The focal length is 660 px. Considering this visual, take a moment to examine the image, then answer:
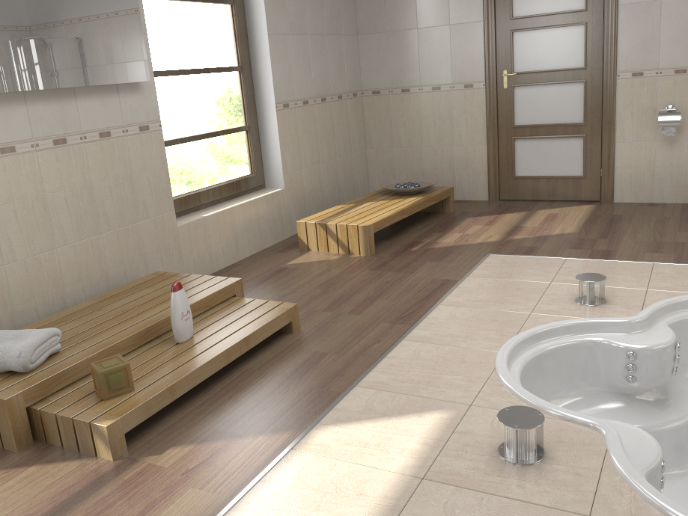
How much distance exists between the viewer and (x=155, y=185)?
404 centimetres

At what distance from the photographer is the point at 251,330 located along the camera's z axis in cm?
308

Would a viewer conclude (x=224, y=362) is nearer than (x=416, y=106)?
Yes

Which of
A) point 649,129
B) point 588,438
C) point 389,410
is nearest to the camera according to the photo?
point 588,438

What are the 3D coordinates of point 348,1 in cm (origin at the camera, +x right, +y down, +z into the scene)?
(4, -234, 605)

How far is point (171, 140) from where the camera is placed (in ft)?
14.4

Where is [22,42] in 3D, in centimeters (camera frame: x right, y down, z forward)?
(-151, -102, 310)

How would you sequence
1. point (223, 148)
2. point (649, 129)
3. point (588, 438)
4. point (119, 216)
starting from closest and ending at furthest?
point (588, 438) → point (119, 216) → point (223, 148) → point (649, 129)

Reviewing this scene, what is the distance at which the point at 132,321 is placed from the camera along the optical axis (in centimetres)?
311

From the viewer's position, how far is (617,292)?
3.56 metres

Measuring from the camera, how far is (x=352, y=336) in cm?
327

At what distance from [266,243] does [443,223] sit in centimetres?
143

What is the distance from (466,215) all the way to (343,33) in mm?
2017

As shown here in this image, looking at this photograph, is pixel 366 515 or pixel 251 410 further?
pixel 251 410

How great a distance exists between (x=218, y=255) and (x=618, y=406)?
8.89 feet

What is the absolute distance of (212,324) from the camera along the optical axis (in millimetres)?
3199

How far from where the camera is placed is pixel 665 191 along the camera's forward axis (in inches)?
212

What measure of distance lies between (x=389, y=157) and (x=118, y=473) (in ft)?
15.3

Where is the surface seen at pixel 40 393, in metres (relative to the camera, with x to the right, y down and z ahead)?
(-1.16, 0.52, 2.54)

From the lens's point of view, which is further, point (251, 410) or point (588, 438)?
point (251, 410)

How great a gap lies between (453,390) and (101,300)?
6.27 ft

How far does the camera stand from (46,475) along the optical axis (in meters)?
2.30

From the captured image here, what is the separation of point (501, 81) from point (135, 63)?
3.29 meters
